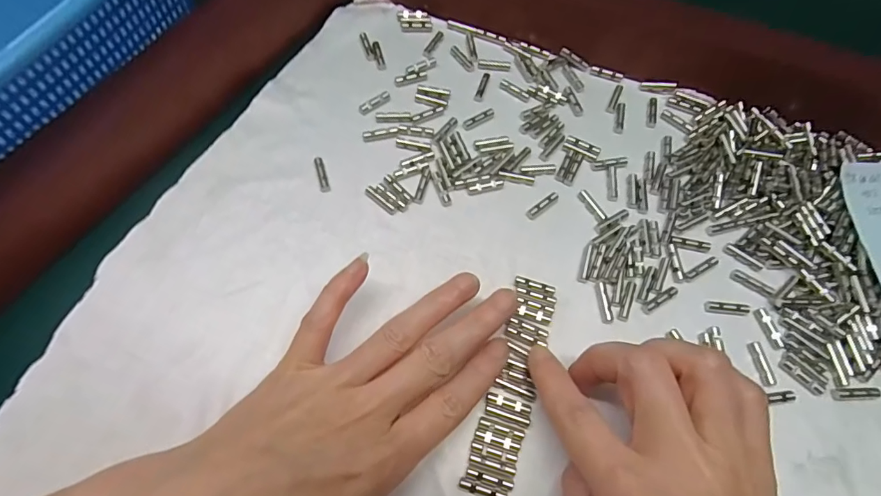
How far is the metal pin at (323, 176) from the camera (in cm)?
25.0
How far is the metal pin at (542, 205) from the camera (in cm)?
24.8
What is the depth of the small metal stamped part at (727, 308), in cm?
22.7
